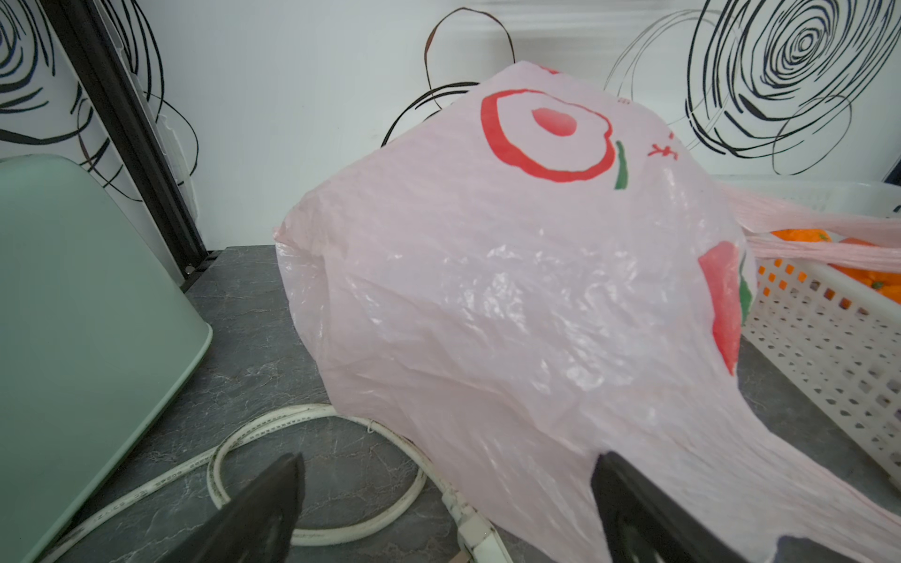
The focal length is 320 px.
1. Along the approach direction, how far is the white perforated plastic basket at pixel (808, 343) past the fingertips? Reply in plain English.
160 mm along the approach axis.
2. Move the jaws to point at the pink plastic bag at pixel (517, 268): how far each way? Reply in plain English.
24 mm right and 44 mm up in the gripper frame.
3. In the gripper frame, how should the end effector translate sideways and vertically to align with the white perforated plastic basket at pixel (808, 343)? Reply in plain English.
The sideways and vertical offset from the gripper's axis to the white perforated plastic basket at pixel (808, 343) is 315 mm right and 78 mm down.
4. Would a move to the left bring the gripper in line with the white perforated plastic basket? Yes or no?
No.
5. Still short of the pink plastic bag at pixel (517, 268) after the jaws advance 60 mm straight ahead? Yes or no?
No.
